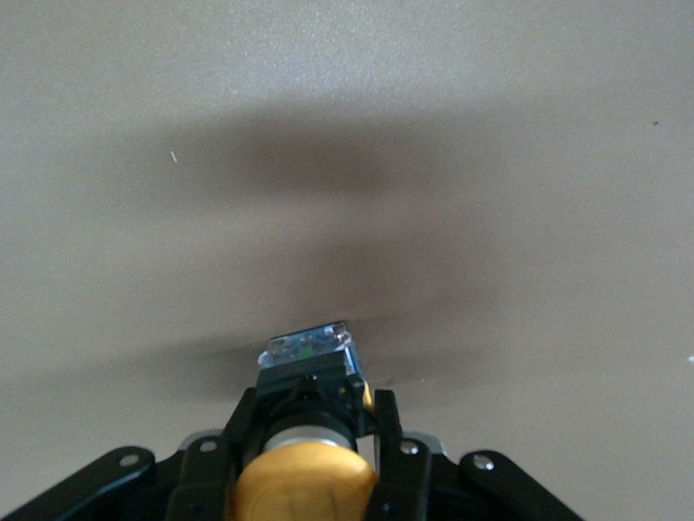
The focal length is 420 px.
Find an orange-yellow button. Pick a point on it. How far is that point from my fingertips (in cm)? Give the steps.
Where the fingertips would meet: at (322, 415), depth ~ 16.4 cm
Orange-yellow button: at (306, 482), depth ~ 9.9 cm
Ahead = object depth - fingertip depth = 9.9 - 16.4 = -6.5 cm
Right of the fingertips ~ 0.1 cm
Down from the fingertips ~ -0.8 cm
Distance = sqrt(ahead**2 + right**2 + down**2) = sqrt((-6.5)**2 + 0.1**2 + (-0.8)**2) = 6.5 cm
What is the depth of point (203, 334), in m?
0.173
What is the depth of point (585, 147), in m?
0.151
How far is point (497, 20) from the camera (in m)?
0.137
